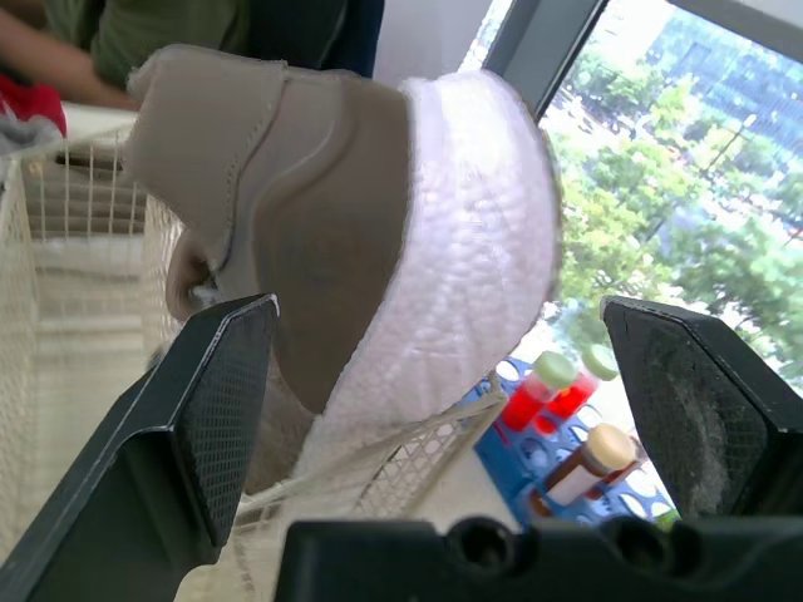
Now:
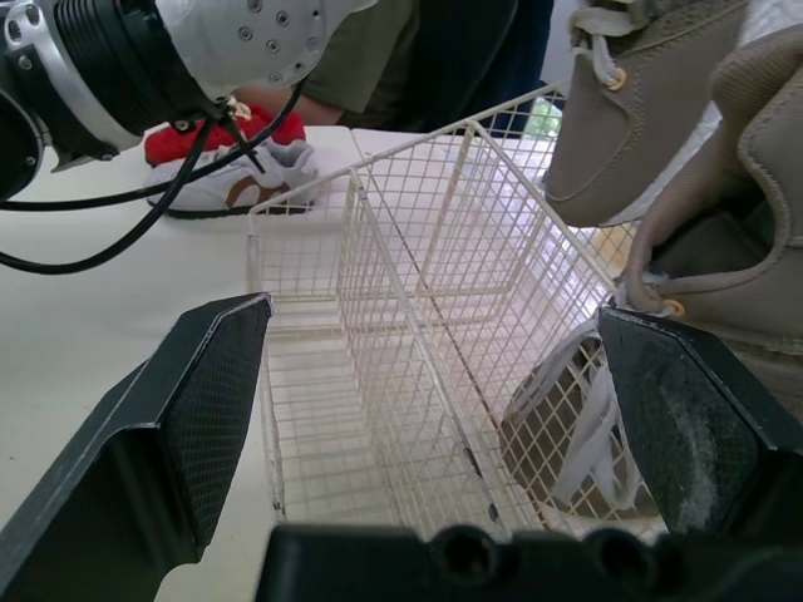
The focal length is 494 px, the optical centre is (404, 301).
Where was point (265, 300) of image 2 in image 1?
on the gripper
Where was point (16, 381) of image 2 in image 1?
out of view
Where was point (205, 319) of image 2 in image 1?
on the gripper
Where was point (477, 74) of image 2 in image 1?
hidden
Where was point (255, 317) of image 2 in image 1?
on the gripper
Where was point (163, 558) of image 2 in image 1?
on the gripper
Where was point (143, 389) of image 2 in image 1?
on the gripper
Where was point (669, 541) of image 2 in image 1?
on the gripper
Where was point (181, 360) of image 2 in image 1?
on the gripper
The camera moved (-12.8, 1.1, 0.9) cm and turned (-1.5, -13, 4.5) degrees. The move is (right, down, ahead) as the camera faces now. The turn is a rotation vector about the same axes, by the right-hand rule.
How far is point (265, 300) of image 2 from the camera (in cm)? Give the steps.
Match in image 1: it moves with the camera, so can't triangulate
Estimated depth: about 9.8 cm
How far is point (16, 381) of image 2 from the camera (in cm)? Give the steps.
Match in image 1: out of view, so can't triangulate
Estimated depth: about 30.1 cm
